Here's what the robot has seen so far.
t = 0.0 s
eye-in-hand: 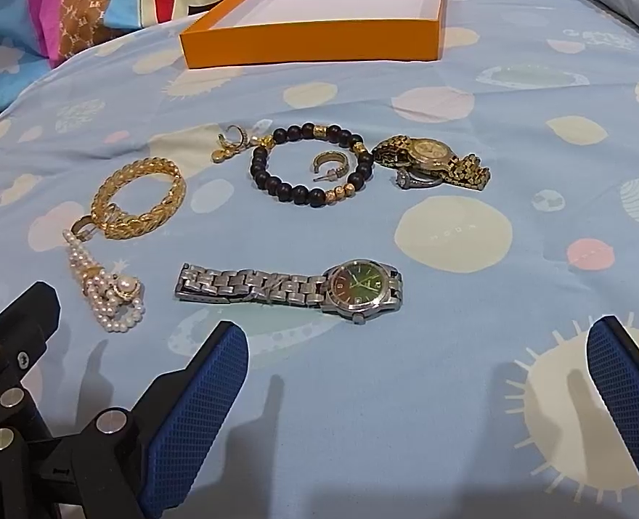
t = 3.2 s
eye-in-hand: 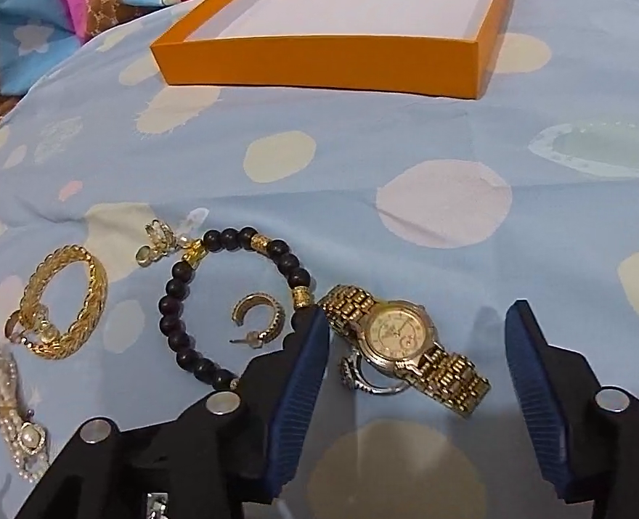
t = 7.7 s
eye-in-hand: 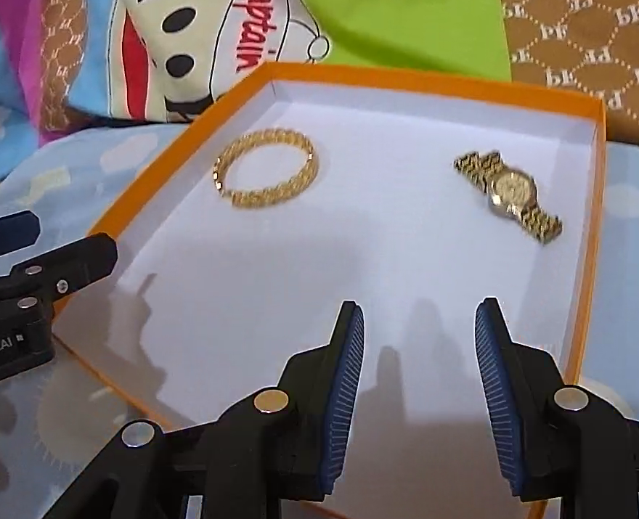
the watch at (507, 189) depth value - 18 cm
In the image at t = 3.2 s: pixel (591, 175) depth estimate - 14 cm
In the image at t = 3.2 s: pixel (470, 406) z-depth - 11 cm
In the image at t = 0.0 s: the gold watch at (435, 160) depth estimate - 20 cm
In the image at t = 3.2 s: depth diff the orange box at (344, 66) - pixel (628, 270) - 9 cm
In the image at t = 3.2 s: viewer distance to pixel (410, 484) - 11 cm
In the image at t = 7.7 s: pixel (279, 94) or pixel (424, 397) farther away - pixel (279, 94)
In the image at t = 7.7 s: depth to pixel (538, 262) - 16 cm
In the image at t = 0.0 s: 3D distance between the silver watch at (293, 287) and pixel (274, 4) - 37 cm
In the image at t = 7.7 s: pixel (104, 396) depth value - 18 cm
